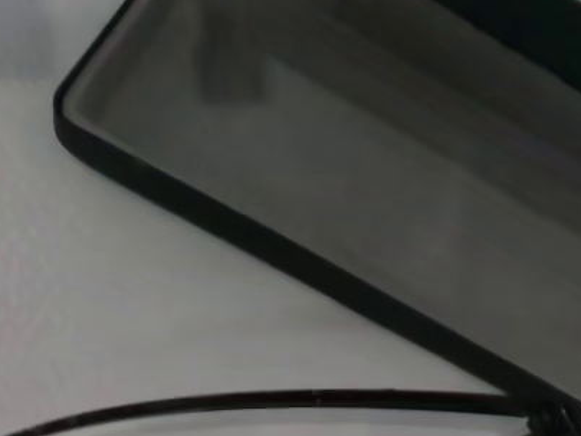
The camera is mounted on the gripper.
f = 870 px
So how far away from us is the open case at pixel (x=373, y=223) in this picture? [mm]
252 mm
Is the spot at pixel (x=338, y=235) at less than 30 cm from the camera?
Yes
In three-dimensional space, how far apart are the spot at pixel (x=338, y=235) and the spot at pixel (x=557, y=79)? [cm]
7.6 cm
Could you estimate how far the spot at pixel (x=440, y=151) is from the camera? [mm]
269 mm
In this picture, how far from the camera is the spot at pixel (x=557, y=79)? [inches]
8.1 in
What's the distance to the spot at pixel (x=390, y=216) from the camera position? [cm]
25.5 cm
